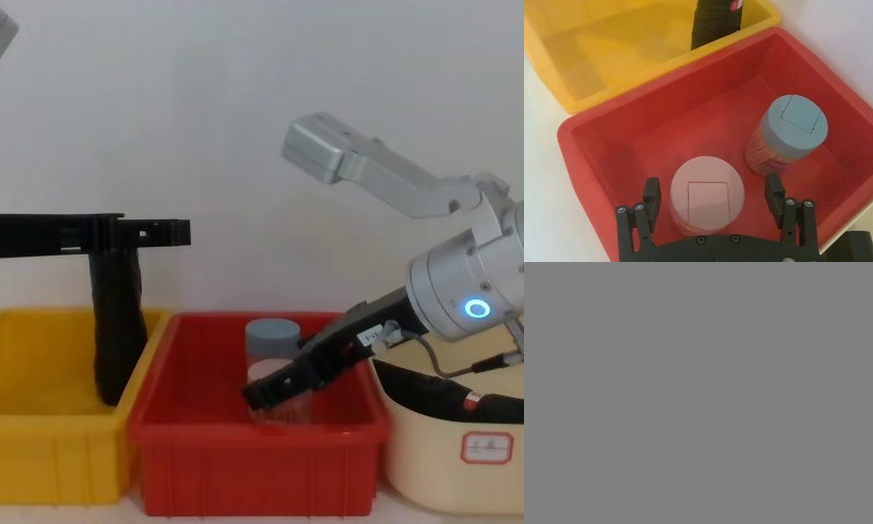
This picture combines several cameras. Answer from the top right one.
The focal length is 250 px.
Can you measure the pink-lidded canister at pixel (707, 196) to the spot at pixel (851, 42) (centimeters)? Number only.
20.2
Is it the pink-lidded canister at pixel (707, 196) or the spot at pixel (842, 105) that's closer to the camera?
pink-lidded canister at pixel (707, 196)
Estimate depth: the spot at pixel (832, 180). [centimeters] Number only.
25.7
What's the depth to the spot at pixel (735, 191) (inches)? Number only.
6.4
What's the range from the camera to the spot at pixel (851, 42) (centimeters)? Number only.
23.3
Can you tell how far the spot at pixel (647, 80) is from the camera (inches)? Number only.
8.4
